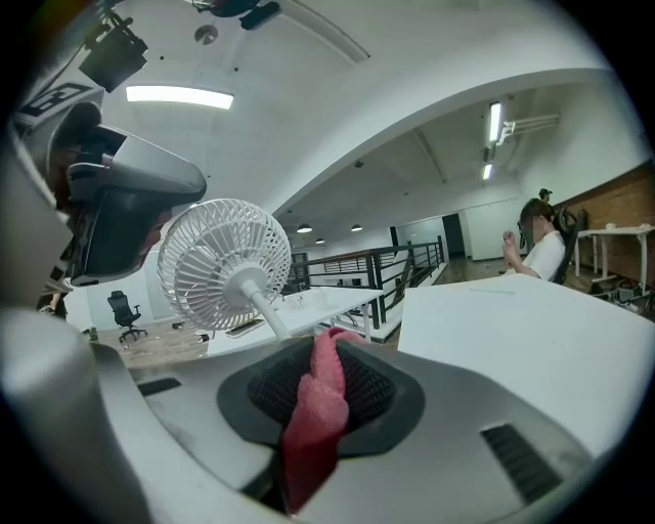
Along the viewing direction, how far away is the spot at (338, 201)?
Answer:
Depth: 5.560 metres.
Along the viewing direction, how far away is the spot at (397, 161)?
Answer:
Depth: 3.427 metres.
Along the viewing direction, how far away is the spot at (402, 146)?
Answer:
Depth: 2.887 metres.
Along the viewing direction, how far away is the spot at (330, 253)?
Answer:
Depth: 7.396 metres.
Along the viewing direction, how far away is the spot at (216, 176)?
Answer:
Depth: 3.180 metres.
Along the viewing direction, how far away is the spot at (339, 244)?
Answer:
Depth: 7.184 metres.
